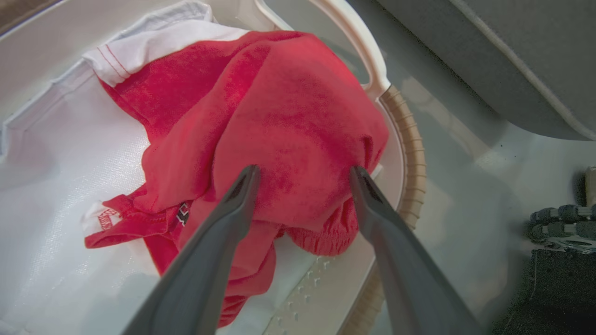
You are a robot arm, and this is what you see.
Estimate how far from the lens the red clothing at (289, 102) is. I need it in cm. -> 10.8 centimeters
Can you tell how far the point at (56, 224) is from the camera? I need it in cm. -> 15.3 centimeters
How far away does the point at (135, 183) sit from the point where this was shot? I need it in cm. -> 17.8 centimeters
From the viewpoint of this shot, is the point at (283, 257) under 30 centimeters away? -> Yep
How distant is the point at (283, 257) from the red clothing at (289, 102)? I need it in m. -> 0.126 meters
